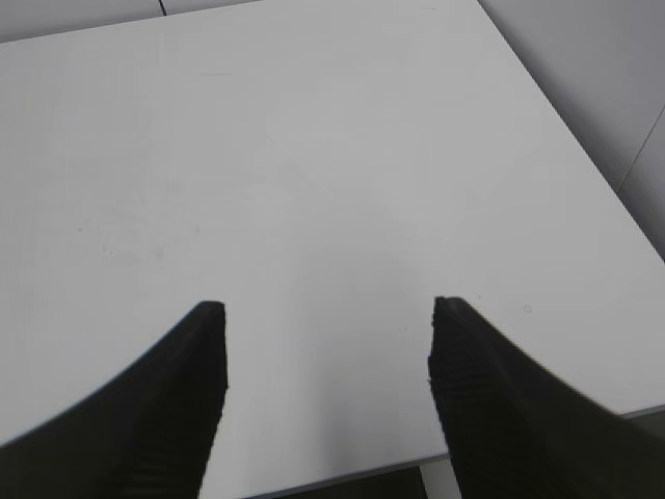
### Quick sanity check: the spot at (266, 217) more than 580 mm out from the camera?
no

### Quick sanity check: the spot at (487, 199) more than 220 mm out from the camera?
yes

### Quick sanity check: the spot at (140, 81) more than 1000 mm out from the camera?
no

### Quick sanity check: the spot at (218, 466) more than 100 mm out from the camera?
yes

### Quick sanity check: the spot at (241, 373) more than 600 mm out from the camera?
no

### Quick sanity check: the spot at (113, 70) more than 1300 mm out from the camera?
no

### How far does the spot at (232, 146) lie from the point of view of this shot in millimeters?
507 mm from the camera.

